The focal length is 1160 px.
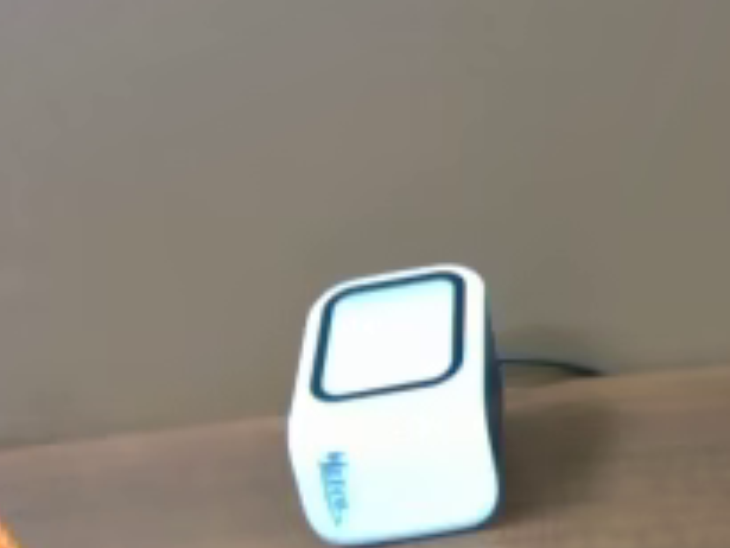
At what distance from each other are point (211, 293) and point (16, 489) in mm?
156

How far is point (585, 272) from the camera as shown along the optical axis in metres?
0.618

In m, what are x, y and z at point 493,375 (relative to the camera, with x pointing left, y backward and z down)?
(-0.060, -0.537, 0.047)

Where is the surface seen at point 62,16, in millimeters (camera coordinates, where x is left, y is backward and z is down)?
(149, -654, -130)

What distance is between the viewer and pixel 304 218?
0.656 meters

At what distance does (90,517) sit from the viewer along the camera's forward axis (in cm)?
63.2

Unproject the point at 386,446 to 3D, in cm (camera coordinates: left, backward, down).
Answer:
(-1.0, -50.6, 7.5)

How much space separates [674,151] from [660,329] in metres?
0.100

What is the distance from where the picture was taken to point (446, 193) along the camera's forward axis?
626 millimetres

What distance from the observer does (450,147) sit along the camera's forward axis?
616 mm

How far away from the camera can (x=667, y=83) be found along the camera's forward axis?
1.866 feet

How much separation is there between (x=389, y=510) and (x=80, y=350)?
28.4 cm

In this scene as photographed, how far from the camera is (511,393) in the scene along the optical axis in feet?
2.108

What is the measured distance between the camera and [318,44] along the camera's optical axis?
61.8cm

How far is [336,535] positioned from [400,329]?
0.101 m

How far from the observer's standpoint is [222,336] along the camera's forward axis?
69.8 cm

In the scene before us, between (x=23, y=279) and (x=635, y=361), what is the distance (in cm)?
35.7

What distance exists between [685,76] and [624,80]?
0.030 meters
